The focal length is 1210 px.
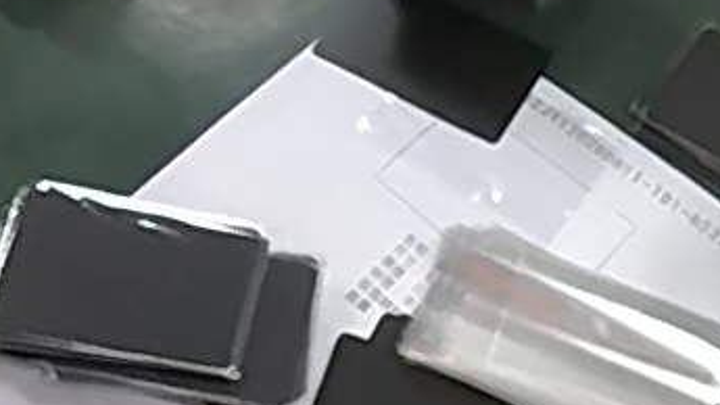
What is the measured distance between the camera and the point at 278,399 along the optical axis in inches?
15.75

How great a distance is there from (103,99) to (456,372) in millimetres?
178

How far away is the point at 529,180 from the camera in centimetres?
46.5

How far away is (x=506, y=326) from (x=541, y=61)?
0.120 meters

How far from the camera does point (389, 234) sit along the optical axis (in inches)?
17.62

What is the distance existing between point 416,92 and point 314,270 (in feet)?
0.311

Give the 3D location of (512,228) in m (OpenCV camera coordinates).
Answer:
(0.057, 0.010, 0.453)

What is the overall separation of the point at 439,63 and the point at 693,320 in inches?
5.61

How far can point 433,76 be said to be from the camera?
1.610 ft

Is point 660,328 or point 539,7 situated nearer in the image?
point 660,328

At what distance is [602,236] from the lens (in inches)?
17.93

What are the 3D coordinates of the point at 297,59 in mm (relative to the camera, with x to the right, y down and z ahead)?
(-25, -58, 488)

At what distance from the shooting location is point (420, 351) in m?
0.420

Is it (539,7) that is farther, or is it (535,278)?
(539,7)

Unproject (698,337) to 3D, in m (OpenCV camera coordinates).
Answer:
(0.120, 0.048, 0.435)

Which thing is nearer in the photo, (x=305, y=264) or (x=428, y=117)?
(x=305, y=264)

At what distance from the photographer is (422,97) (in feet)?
1.589

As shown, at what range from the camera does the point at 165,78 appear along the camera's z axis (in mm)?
481

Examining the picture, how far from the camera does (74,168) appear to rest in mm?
459

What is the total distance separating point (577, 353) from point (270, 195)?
12.7cm

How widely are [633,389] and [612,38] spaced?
15.2 centimetres
